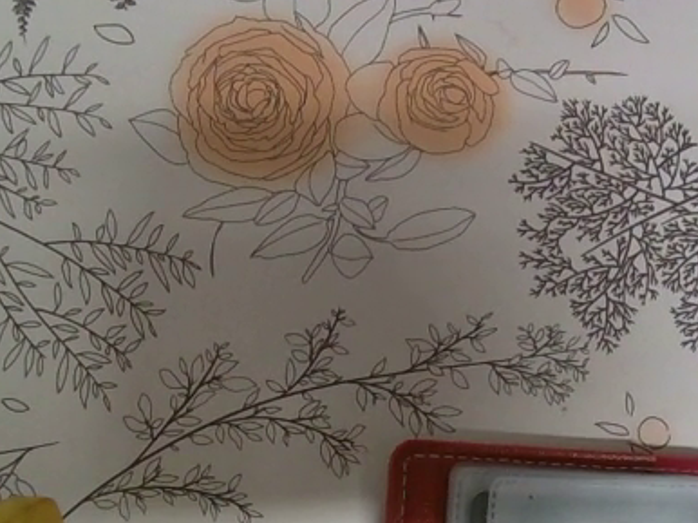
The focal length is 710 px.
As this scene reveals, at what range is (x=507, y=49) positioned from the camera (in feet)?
0.54

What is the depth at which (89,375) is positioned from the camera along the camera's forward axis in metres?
0.15

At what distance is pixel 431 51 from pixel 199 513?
11.5 centimetres

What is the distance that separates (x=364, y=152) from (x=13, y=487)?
0.10 m

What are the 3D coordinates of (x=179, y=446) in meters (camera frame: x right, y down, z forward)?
(-0.036, 0.039, 0.152)

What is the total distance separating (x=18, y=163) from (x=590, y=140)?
12.9 centimetres

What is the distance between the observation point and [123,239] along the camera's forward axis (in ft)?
0.52

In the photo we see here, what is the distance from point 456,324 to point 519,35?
7.1cm

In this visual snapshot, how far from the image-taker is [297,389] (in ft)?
0.50

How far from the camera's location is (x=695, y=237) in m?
0.16

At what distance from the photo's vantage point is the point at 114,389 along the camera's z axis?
0.15 metres

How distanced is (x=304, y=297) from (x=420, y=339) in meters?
0.03

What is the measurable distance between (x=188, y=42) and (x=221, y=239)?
0.153 feet

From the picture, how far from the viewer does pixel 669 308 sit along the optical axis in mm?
157

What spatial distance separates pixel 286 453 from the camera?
152 millimetres

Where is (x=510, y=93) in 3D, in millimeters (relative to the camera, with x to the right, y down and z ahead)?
(38, -40, 164)

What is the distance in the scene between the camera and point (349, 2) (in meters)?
0.17

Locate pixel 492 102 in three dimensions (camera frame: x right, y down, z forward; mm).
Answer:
(34, -37, 163)
